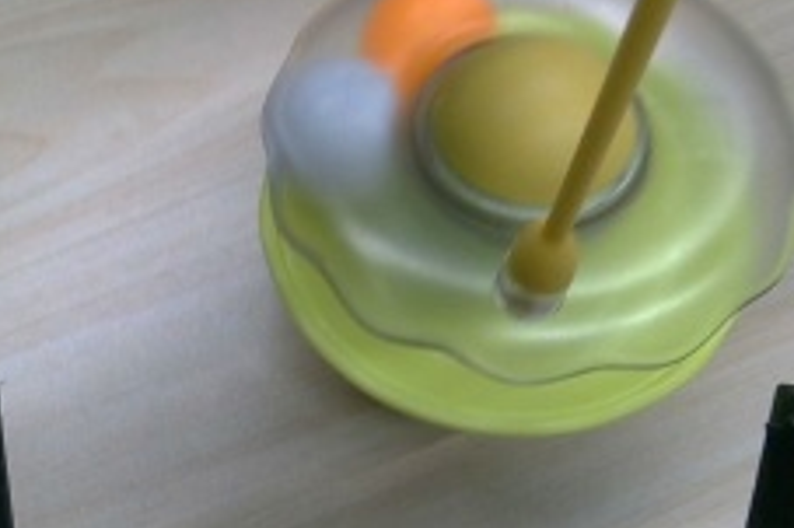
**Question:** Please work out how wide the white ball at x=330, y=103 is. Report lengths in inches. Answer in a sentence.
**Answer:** The white ball at x=330, y=103 measures 0.8 in across.

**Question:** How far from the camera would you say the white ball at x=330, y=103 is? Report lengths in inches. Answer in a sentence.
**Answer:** The z-distance from the camera to the white ball at x=330, y=103 is 5.0 in.

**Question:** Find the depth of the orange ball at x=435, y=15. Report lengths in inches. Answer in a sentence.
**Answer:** The camera depth at the orange ball at x=435, y=15 is 5.1 in.

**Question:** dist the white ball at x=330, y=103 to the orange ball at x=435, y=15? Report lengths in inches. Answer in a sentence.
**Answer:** The 3D distance between the white ball at x=330, y=103 and the orange ball at x=435, y=15 comes to 1.0 in.

